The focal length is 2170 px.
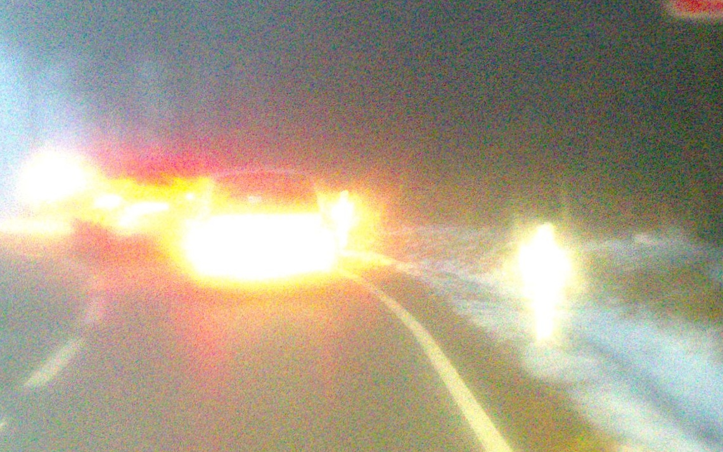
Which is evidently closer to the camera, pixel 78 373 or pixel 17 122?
pixel 78 373

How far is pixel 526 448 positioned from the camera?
11.3 m

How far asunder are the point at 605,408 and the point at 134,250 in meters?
22.0

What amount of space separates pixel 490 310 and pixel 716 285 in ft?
14.6

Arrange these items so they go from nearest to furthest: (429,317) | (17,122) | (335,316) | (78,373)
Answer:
(78,373), (429,317), (335,316), (17,122)

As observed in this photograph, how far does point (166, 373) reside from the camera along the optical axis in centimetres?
1548

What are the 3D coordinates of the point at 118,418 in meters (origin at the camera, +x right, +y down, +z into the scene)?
(-1.44, 1.14, 12.88)

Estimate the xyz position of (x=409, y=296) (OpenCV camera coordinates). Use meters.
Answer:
(0.51, 0.74, 23.12)

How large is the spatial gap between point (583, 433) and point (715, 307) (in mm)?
10269

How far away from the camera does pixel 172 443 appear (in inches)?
455

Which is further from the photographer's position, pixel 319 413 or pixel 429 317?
pixel 429 317

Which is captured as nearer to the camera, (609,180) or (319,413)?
(319,413)

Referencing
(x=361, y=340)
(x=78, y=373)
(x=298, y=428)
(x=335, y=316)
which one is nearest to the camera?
(x=298, y=428)

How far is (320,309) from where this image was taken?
2236 cm

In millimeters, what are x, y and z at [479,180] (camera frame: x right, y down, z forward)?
(2257, -848, 41496)

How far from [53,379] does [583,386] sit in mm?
3717

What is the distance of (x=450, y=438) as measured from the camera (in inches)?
466

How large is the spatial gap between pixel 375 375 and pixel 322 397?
1.40 meters

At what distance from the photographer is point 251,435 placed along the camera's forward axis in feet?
39.5

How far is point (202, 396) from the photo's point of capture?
46.0 ft

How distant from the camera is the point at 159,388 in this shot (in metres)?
14.5

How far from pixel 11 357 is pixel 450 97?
27.1 meters

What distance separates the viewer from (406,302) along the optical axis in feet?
73.6
